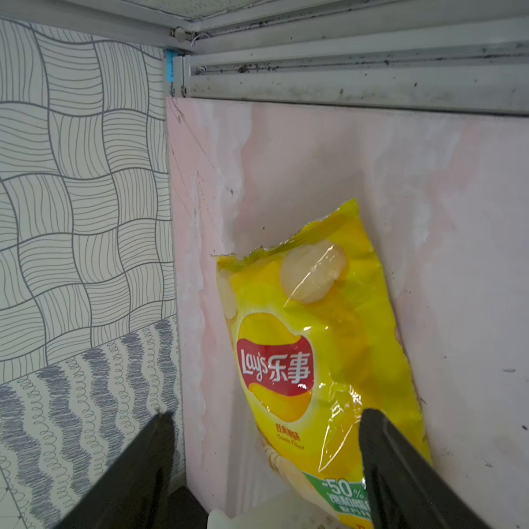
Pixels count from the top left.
The along-axis distance from the fingertips to the yellow glossy chip bag at x=322, y=362 works out to 77 mm.
Relative to the end effector, the yellow glossy chip bag at x=322, y=362 falls on the right.
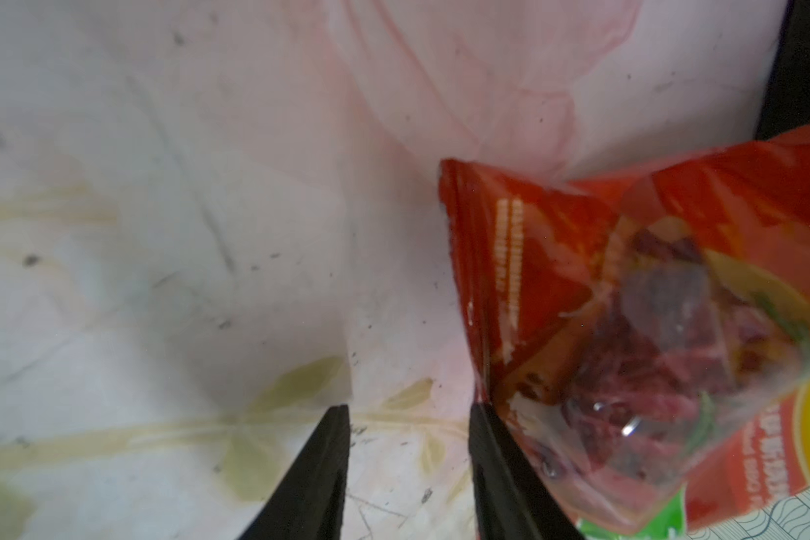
Relative to the end effector, the red-orange bag at x=601, y=346 falls on the right.
